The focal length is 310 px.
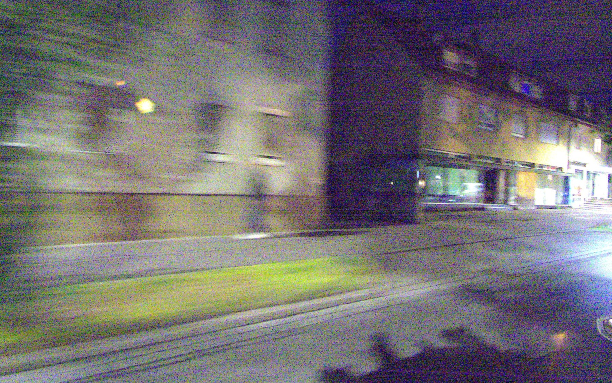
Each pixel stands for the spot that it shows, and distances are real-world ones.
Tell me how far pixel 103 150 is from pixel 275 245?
4.24m

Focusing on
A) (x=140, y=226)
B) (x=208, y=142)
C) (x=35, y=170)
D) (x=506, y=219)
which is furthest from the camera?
(x=506, y=219)

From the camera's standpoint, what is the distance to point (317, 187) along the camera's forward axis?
972cm

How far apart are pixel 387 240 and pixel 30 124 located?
702cm

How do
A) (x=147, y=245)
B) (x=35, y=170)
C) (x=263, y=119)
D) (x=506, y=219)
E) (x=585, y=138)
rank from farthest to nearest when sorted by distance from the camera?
1. (x=585, y=138)
2. (x=506, y=219)
3. (x=263, y=119)
4. (x=147, y=245)
5. (x=35, y=170)

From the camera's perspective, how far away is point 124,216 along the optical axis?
704cm

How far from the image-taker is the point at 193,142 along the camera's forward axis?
7.81 metres

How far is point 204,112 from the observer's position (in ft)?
26.0

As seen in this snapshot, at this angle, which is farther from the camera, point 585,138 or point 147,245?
point 585,138

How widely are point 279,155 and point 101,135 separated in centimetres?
430

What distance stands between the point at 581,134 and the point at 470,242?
27.9 metres

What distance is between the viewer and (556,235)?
10.1 metres

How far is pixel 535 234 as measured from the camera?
1003cm

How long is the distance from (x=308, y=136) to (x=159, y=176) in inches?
169

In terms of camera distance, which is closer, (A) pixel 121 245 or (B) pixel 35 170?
(B) pixel 35 170

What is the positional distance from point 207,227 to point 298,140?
3.51m

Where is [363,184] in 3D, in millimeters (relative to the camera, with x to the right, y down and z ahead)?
(3603, -590, 20326)

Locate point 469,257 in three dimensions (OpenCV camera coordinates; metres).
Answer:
(3.46, 1.31, 6.72)

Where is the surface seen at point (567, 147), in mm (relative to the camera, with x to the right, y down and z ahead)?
(21607, -3670, 26131)

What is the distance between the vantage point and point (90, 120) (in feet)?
22.1

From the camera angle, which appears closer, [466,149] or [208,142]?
[208,142]

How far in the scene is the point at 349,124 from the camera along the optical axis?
22.0 meters

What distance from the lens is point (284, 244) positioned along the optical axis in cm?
704
